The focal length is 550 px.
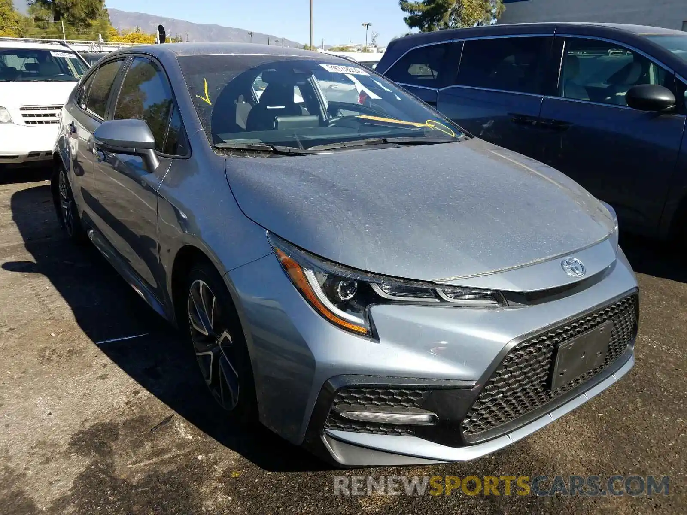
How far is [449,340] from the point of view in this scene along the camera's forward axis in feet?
5.42

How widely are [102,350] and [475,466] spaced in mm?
1995

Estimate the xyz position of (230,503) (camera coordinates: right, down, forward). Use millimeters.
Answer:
(-398, 865, 1927)

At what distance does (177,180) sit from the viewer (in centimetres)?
236

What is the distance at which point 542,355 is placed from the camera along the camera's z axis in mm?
1784

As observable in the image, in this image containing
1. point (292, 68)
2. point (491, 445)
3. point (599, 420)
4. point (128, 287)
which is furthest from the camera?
point (128, 287)

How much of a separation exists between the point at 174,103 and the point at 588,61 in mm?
3169

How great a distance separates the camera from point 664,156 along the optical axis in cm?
357

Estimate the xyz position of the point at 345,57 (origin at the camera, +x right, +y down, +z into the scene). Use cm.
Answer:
(2, -141, 386)

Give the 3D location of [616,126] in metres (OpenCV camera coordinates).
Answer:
(1.90, -0.91, 3.81)

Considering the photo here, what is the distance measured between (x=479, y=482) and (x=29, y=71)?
7550mm

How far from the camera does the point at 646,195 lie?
3691mm

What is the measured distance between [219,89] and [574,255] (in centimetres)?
179

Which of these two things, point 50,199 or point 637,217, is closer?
point 637,217

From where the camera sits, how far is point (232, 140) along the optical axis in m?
2.42

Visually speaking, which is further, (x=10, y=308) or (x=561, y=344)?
(x=10, y=308)

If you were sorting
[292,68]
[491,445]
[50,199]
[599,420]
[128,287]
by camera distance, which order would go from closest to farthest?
[491,445] < [599,420] < [292,68] < [128,287] < [50,199]

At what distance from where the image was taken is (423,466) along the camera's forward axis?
2.12 metres

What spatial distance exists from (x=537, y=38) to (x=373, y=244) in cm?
347

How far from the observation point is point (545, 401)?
74.2 inches

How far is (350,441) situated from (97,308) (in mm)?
2300

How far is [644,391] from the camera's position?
255 cm
